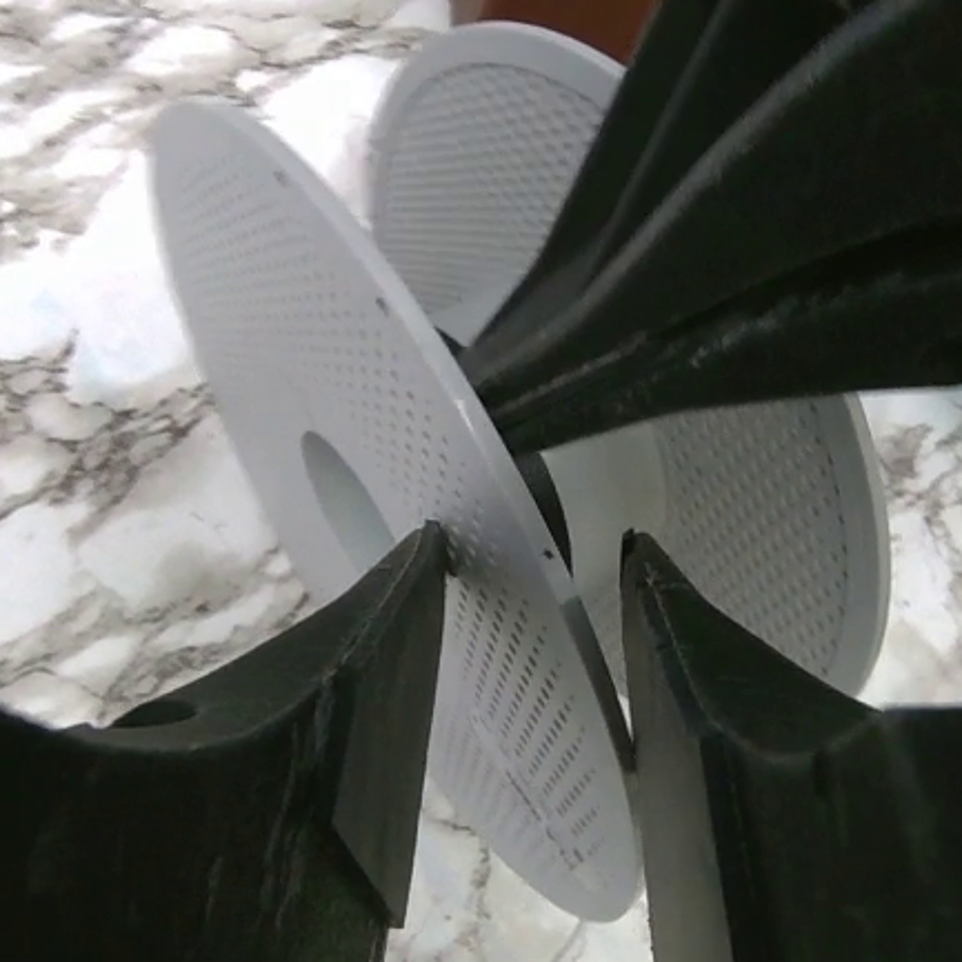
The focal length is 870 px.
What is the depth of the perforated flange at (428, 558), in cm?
16.0
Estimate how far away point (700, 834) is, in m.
0.06
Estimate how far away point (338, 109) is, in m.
0.36
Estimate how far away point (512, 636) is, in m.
0.14
